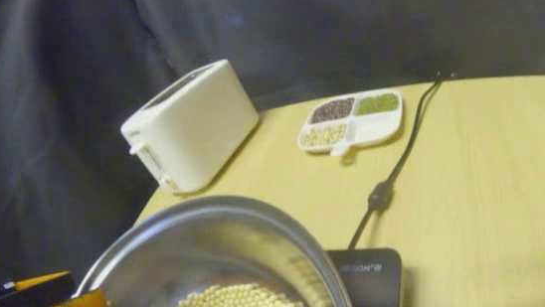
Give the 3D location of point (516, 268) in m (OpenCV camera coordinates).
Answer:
(0.195, 0.106, 0.188)

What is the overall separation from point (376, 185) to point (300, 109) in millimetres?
304

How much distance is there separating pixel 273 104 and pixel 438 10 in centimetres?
38.4

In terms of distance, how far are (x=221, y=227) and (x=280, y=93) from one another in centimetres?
47.0

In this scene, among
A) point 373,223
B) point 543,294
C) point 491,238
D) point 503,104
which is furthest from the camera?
point 503,104

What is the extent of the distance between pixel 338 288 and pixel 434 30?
1.653 feet

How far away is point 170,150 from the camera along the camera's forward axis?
43.5 centimetres

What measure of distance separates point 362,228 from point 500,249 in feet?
0.43

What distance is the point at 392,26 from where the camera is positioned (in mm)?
485

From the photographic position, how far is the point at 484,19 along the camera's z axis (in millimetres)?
404

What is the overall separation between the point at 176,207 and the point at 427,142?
313mm

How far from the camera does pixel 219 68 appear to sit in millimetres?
509

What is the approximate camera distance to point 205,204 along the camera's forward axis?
241 mm

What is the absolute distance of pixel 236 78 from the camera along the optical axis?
554 mm

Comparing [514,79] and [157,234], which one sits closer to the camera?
[157,234]

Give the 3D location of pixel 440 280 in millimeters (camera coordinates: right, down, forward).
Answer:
(135, 121, 219)

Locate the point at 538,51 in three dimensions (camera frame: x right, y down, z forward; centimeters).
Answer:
(42.2, -23.3, 38.7)

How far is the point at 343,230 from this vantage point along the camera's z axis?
1.035 ft

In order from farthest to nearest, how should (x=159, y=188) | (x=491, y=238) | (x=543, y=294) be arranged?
1. (x=159, y=188)
2. (x=491, y=238)
3. (x=543, y=294)

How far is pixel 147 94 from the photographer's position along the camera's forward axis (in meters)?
0.65

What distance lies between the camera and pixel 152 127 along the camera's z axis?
409mm

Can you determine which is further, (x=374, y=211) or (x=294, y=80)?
(x=294, y=80)

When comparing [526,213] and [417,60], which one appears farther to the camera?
[417,60]
